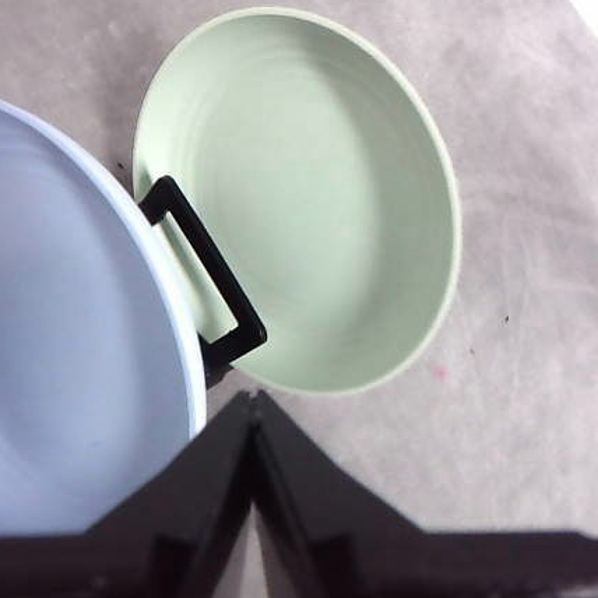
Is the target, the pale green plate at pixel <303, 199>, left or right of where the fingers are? right
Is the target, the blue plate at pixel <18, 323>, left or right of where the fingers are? left
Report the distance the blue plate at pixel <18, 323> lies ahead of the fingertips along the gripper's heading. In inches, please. 5.9 inches
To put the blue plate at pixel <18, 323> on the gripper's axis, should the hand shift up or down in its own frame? down
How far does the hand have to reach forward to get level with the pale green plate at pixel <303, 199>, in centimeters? 22.2 centimeters
